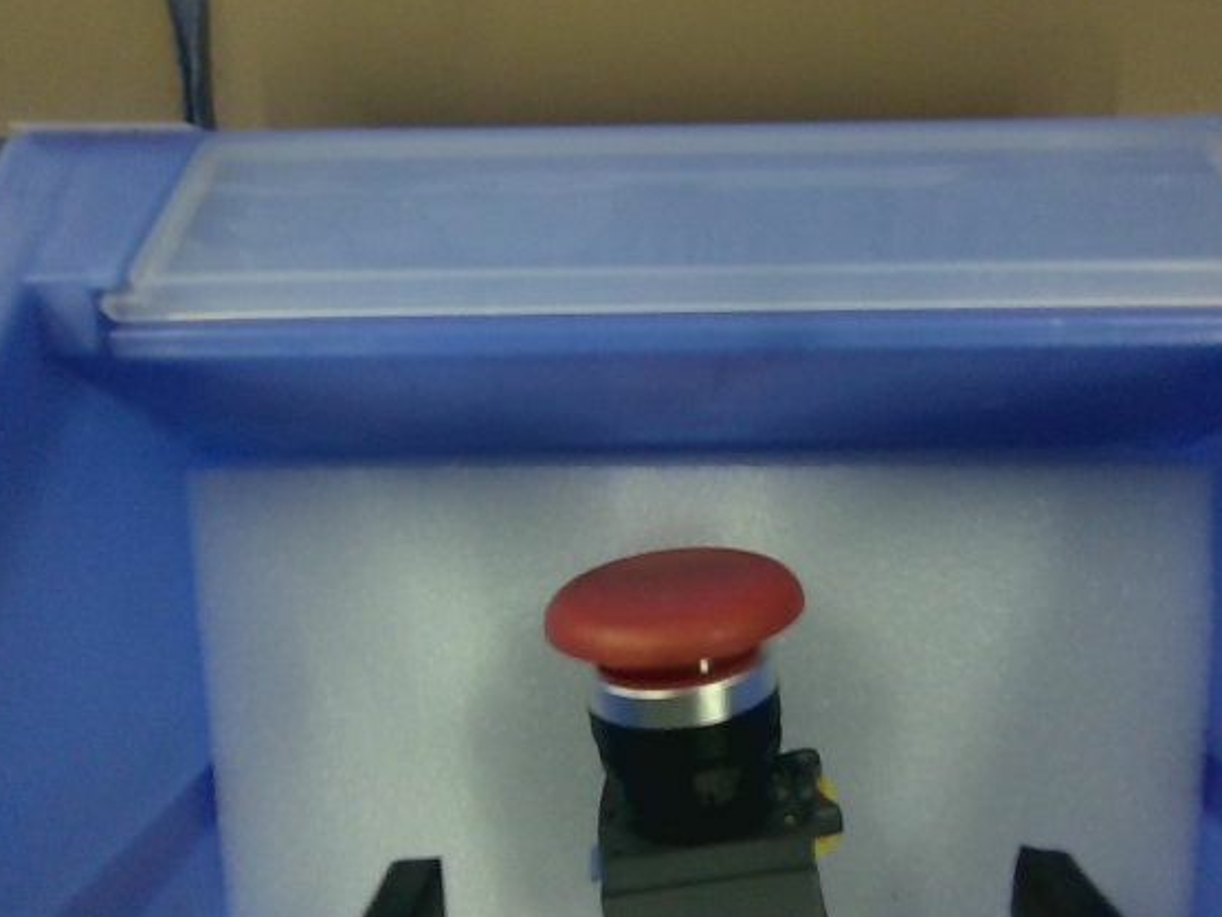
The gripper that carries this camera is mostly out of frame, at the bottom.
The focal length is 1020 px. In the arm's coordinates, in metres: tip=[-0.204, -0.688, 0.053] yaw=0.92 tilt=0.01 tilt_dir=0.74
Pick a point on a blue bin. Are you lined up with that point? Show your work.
Blue bin: at (119, 355)
Where the gripper would land: (723, 887)
Error right in the picture ≈ -0.078 m
Error up in the picture ≈ 0.084 m
Picture right, in the arm's axes = (cos(yaw), sin(yaw)) = (cos(0.92), sin(0.92)) = (0.606, 0.796)
Picture up, in the arm's axes = (-sin(yaw), cos(yaw)) = (-0.796, 0.606)
Move = error right · picture right + error up · picture up = -0.078 · (0.606, 0.796) + 0.084 · (-0.796, 0.606) = (-0.114, -0.011) m
Goal = tip + move = (-0.204, -0.688) + (-0.114, -0.011) = (-0.318, -0.699) m
Distance to move = √((-0.114)² + (-0.011)²) = 0.115 m
Lined up (within 0.02 m)? 0.115 ≥ 0.02, so no
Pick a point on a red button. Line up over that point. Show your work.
Red button: at (680, 612)
Where the gripper would land: (723, 887)
Error right in the picture ≈ -0.006 m
Error up in the picture ≈ 0.046 m
Picture right, in the arm's axes = (cos(yaw), sin(yaw)) = (cos(0.92), sin(0.92)) = (0.606, 0.796)
Picture up, in the arm's axes = (-sin(yaw), cos(yaw)) = (-0.796, 0.606)
Move = error right · picture right + error up · picture up = -0.006 · (0.606, 0.796) + 0.046 · (-0.796, 0.606) = (-0.040, 0.023) m
Goal = tip + move = (-0.204, -0.688) + (-0.040, 0.023) = (-0.244, -0.665) m
Distance to move = √((-0.040)² + 0.023²) = 0.046 m
Lined up before the move (within 0.02 m)? 0.046 ≥ 0.02, so no
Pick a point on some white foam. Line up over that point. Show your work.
White foam: at (992, 660)
Where the gripper would land: (723, 887)
Error right in the picture ≈ 0.050 m
Error up in the picture ≈ 0.029 m
Picture right, in the arm's axes = (cos(yaw), sin(yaw)) = (cos(0.92), sin(0.92)) = (0.606, 0.796)
Picture up, in the arm's axes = (-sin(yaw), cos(yaw)) = (-0.796, 0.606)
Move = error right · picture right + error up · picture up = 0.050 · (0.606, 0.796) + 0.029 · (-0.796, 0.606) = (0.007, 0.057) m
Goal = tip + move = (-0.204, -0.688) + (0.007, 0.057) = (-0.197, -0.631) m
Distance to move = √(0.007² + 0.057²) = 0.057 m
Lined up before the move (within 0.02 m)? 0.057 ≥ 0.02, so no
